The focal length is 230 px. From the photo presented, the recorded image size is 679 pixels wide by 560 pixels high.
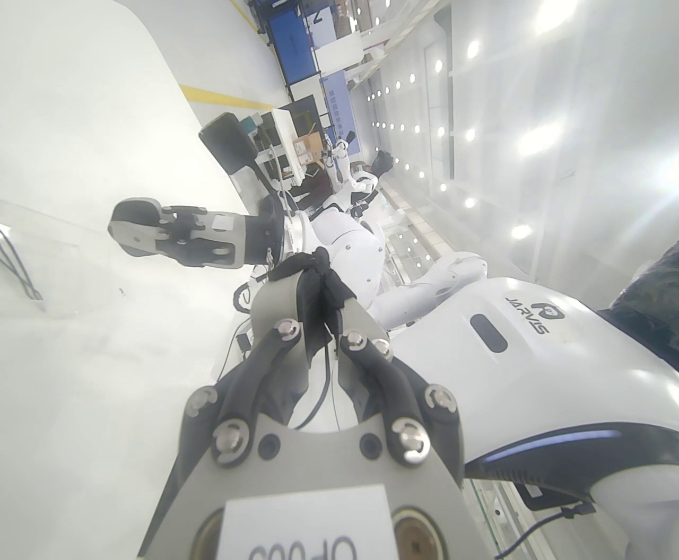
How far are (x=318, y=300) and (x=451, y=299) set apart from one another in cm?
40.0

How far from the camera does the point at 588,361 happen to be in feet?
0.908

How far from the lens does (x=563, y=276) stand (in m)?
3.426

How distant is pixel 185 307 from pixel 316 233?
0.303 metres

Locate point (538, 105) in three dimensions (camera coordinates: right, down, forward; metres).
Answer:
(2.902, -2.371, 3.240)

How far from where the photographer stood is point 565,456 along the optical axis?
0.888 ft

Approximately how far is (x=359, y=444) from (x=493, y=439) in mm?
352

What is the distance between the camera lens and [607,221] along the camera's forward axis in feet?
9.376

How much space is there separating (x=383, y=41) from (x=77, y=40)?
23.304 ft

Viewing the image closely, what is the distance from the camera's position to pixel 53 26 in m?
0.337

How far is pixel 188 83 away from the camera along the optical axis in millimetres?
1837

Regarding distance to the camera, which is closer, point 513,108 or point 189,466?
point 189,466

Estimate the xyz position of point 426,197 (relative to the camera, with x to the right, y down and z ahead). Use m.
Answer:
(2.521, -2.029, 5.942)

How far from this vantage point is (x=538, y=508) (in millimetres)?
405

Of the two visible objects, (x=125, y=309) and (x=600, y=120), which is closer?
(x=125, y=309)

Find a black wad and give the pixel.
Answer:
(318,261)

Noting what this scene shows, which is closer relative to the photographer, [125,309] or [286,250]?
[286,250]

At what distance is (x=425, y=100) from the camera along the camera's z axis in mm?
5235
